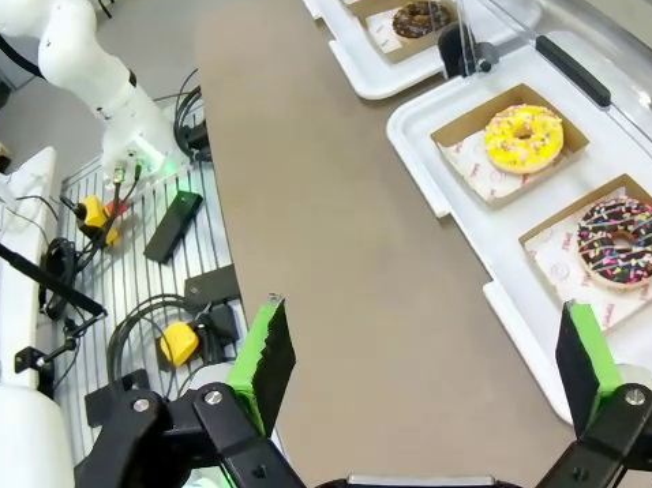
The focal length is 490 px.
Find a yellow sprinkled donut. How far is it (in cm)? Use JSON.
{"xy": [524, 135], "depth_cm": 58.3}
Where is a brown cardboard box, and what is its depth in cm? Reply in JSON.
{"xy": [497, 188], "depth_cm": 55.8}
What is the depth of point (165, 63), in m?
2.751
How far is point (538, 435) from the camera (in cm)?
39.3
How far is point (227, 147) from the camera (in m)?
0.739
